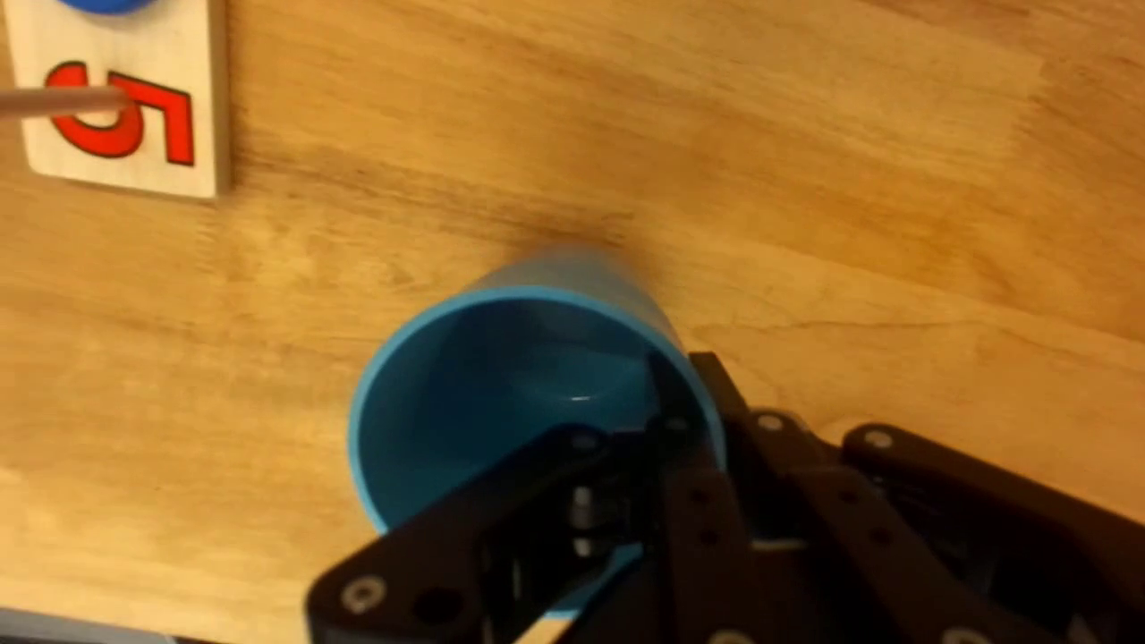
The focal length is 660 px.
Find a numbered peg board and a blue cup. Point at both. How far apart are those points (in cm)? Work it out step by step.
Numbered peg board: at (148, 50), depth ≈ 18.7 cm
Blue cup: at (519, 360), depth ≈ 22.3 cm
Difference in the image plane ≈ 13.7 cm
Depth difference = 22.3 − 18.7 = 3.6 cm
Total distance = √(difference in the image plane² + depth difference²) = √(13.7² + 3.6²) = 14.2 cm
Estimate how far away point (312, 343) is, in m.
0.23
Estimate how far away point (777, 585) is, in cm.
8.8
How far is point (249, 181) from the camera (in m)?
0.21
